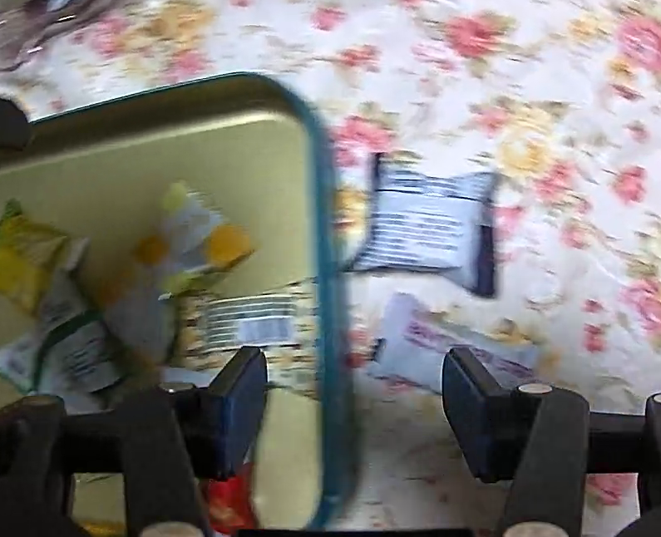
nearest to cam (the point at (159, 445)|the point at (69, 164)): The point at (159, 445)
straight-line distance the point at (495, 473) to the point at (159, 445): 5.3 centimeters
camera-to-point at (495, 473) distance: 9.5 centimeters
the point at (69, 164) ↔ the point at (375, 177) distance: 16.9 centimeters
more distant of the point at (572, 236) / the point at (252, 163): The point at (252, 163)
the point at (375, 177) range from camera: 24.4 centimeters
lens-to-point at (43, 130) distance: 29.5 centimeters
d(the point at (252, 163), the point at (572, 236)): 14.2 centimeters
